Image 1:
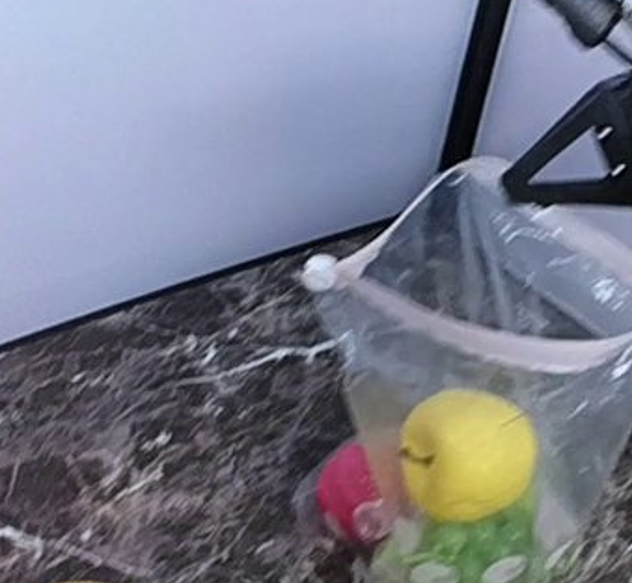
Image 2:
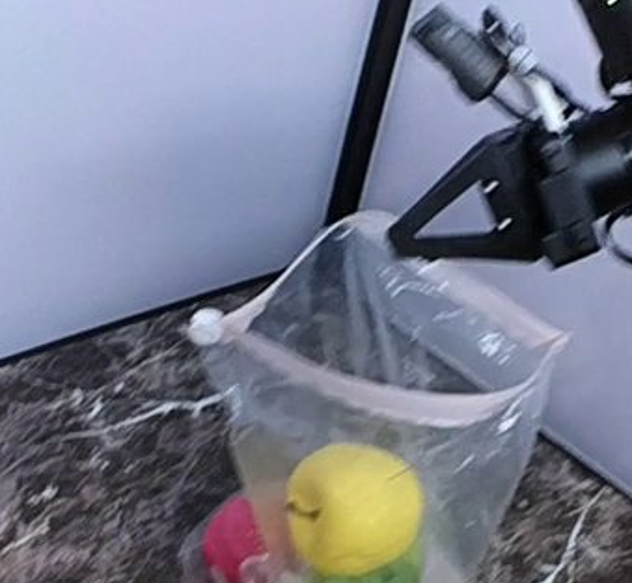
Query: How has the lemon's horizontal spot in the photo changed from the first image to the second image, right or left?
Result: left
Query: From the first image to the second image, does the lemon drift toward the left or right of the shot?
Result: left
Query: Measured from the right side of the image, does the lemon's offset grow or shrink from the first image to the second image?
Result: grow
